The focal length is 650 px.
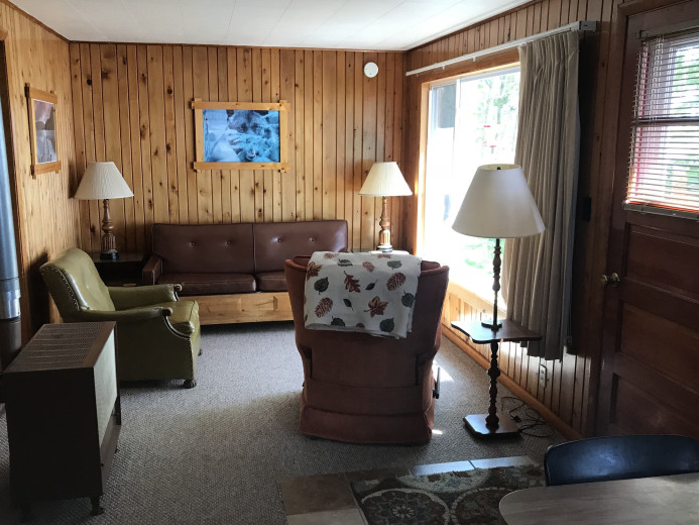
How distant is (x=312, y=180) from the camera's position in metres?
5.91

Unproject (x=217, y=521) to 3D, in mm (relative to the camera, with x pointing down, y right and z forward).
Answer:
(1054, -539, 2649)

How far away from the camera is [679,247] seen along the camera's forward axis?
267 centimetres

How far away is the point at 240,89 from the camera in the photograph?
5.62 m

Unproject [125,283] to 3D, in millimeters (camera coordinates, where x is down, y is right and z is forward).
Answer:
(160, -1735, 5024)

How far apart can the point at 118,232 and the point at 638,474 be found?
4824 mm

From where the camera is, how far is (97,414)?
100 inches

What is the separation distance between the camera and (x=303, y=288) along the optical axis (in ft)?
10.6

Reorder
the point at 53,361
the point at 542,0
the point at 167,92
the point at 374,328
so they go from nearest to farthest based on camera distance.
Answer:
the point at 53,361
the point at 374,328
the point at 542,0
the point at 167,92

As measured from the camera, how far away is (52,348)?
267cm

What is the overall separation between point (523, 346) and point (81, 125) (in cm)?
397

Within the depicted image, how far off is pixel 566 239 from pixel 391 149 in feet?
9.78

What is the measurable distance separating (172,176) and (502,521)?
15.5 ft

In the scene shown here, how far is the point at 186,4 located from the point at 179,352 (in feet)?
6.78

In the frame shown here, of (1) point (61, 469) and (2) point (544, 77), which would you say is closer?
(1) point (61, 469)

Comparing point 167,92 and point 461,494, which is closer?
point 461,494

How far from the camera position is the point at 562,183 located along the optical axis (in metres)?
3.29

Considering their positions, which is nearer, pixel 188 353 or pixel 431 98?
pixel 188 353

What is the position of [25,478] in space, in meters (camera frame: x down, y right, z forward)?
(0.85, -1.27, 2.54)

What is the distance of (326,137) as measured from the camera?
587 centimetres

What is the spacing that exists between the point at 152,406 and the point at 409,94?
11.8 feet

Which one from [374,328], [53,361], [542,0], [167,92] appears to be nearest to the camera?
[53,361]

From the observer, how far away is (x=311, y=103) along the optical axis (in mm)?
5780
